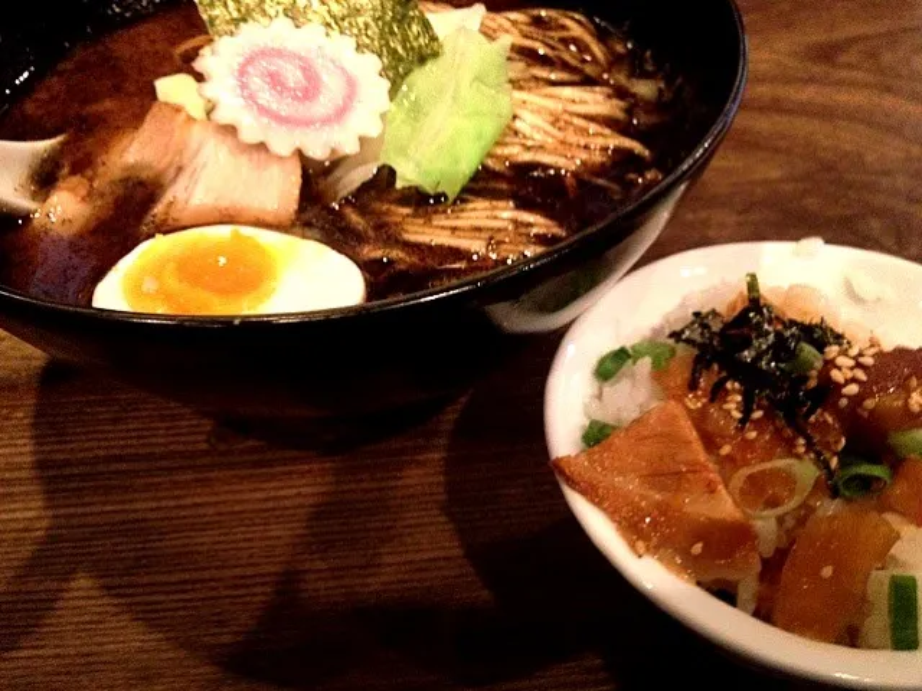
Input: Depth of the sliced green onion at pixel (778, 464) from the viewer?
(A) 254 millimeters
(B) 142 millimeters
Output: (A) 254 millimeters
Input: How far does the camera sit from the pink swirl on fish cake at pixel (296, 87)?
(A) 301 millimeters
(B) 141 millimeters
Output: (A) 301 millimeters
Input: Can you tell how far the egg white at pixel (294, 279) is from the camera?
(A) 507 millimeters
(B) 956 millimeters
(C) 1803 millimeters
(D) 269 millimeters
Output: (D) 269 millimeters
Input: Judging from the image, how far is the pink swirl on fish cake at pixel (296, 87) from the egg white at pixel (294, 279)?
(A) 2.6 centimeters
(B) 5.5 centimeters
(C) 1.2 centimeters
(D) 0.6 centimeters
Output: (B) 5.5 centimeters
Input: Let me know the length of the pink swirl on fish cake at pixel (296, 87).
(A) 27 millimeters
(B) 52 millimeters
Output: (A) 27 millimeters
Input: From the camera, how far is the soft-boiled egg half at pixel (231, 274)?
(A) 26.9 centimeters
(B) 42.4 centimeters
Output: (A) 26.9 centimeters
